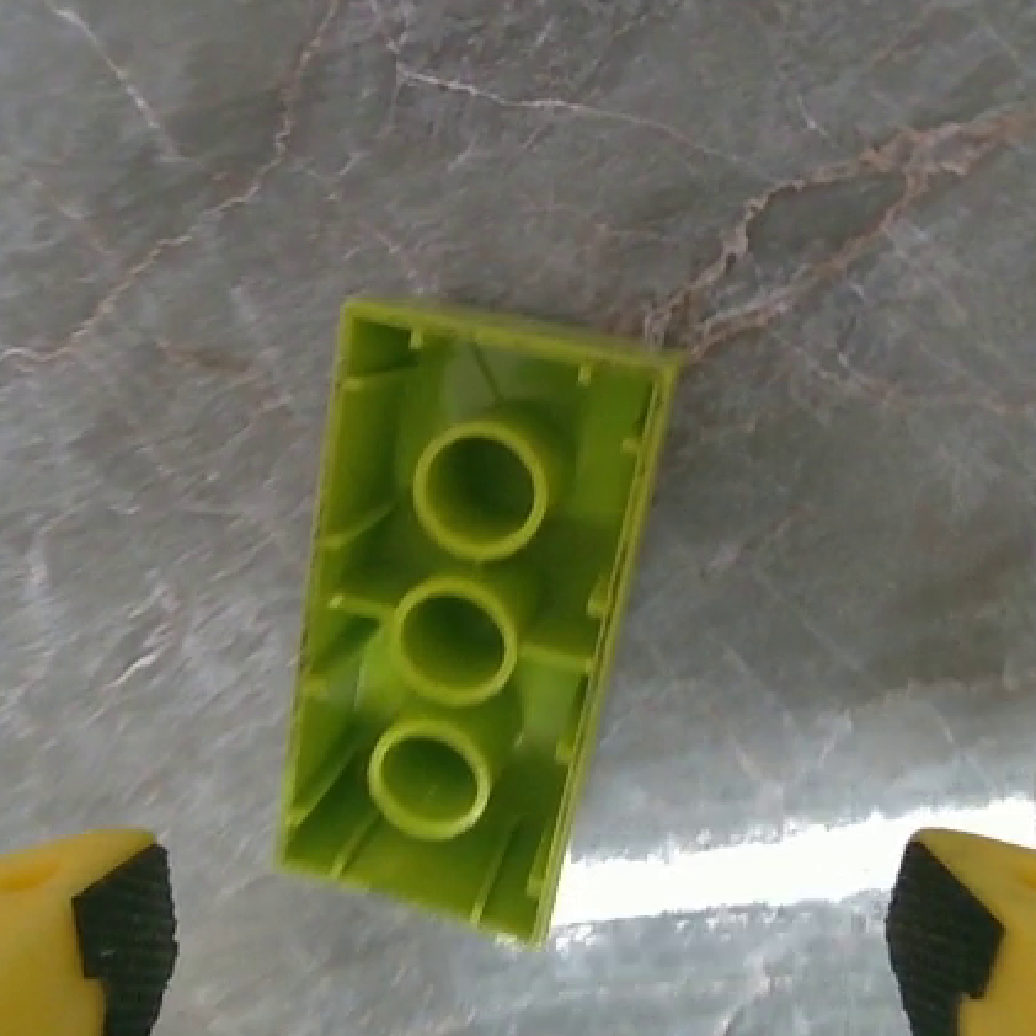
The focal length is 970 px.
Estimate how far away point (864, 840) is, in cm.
11.7
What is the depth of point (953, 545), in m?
0.106
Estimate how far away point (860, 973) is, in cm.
12.1
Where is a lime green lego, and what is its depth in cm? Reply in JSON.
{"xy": [476, 692], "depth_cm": 9.8}
